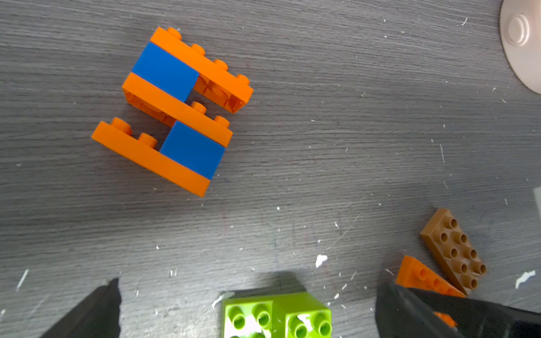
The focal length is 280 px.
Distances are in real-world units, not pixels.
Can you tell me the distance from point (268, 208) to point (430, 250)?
0.518ft

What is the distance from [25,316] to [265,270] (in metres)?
0.139

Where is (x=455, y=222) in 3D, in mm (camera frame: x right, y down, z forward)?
(155, 41, 259)

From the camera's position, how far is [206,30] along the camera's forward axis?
0.186 metres

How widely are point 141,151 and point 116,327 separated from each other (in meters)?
0.074

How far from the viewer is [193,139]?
14.9 cm

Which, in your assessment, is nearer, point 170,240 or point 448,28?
point 170,240

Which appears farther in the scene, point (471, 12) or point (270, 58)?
point (471, 12)

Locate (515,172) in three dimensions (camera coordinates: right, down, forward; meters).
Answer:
(0.253, 0.001, 0.320)

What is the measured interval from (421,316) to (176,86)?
0.138 m

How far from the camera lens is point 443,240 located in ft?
0.837

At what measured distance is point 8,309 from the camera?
136 mm

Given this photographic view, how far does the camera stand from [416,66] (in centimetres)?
27.0

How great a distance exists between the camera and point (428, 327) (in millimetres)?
80

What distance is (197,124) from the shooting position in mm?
150

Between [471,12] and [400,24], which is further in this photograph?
[471,12]

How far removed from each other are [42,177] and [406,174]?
0.886 ft

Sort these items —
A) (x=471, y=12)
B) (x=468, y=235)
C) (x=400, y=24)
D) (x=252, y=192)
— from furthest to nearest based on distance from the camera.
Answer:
1. (x=471, y=12)
2. (x=468, y=235)
3. (x=400, y=24)
4. (x=252, y=192)

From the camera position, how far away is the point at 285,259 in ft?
0.671

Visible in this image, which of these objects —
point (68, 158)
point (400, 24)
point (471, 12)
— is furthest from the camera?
point (471, 12)

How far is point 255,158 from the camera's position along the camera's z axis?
19.8 cm

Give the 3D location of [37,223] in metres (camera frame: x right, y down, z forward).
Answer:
(-0.128, 0.028, 0.142)

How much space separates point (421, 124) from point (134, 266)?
0.259 metres
